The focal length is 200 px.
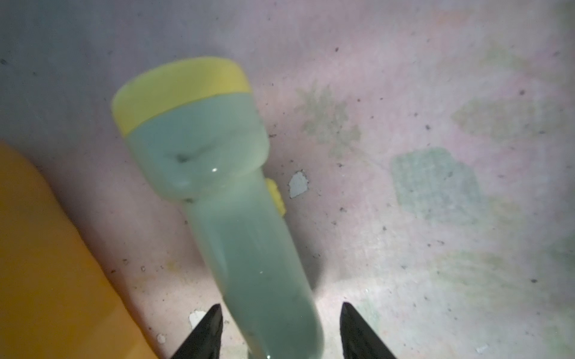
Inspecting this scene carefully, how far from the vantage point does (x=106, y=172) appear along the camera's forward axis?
0.337 ft

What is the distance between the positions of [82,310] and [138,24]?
127 mm

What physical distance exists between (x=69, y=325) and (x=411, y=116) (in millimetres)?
176

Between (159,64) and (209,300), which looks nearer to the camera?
(159,64)

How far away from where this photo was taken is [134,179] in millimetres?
103

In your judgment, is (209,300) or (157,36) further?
(209,300)

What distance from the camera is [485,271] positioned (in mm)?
103

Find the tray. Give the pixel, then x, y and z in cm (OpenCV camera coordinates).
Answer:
[46,249], at (-11.1, 2.5, 9.5)

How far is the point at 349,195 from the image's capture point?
0.322 ft

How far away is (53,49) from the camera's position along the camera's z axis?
3.58 inches

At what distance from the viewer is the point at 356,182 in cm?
9.6

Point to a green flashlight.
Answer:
(237,217)

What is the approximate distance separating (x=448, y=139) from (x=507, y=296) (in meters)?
0.087

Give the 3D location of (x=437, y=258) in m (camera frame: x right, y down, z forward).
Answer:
(0.080, 0.032, 0.103)

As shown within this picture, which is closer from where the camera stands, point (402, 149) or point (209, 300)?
point (402, 149)

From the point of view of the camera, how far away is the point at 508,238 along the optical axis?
0.322 feet

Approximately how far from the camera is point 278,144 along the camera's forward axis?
0.311 feet

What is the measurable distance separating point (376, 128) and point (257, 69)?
0.192ft

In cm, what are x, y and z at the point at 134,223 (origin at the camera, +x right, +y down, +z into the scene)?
(-7.9, 1.6, 10.8)
